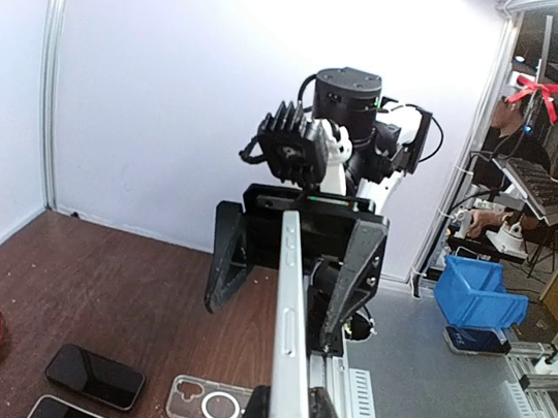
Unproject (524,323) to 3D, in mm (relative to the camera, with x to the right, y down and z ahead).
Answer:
(1793, 822, 2010)

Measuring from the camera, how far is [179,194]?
826 mm

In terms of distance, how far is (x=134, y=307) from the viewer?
1.937ft

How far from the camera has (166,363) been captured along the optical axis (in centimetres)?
49.7

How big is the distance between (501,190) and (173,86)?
0.808 m

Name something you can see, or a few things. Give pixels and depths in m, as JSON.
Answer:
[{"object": "blue plastic parts bin", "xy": [478, 295], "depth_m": 0.666}, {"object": "dark phone", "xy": [97, 376], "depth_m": 0.426}]

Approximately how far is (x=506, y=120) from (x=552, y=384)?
0.616 m

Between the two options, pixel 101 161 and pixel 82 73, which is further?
pixel 101 161

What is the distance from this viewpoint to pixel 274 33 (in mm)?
658

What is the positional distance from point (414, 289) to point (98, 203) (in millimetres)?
865

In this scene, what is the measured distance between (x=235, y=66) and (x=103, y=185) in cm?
45.8

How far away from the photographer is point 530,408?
1.648ft

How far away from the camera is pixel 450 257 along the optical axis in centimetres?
78.9

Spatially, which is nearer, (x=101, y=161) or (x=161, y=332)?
(x=161, y=332)

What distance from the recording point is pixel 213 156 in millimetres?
779

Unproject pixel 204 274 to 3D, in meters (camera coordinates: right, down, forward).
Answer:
(-0.161, 0.139, 0.728)

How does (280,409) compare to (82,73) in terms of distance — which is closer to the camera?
(280,409)

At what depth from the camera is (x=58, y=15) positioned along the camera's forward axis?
25.56 inches
